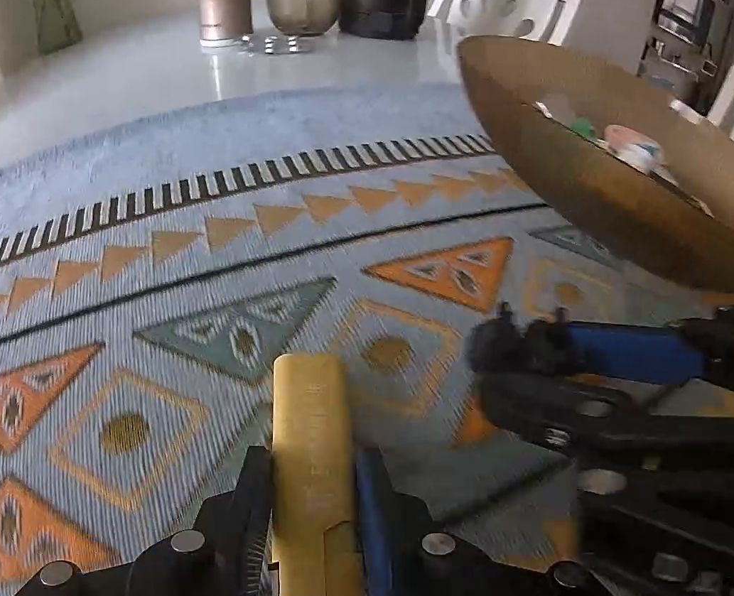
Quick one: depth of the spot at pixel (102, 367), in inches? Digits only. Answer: 5.6
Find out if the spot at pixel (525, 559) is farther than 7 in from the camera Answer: no
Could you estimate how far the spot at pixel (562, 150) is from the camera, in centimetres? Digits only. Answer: 16.5
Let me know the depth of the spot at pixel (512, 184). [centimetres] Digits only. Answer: 25.8
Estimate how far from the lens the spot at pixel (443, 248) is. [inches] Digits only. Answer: 8.1
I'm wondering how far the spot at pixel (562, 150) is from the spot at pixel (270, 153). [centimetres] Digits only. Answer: 16.8
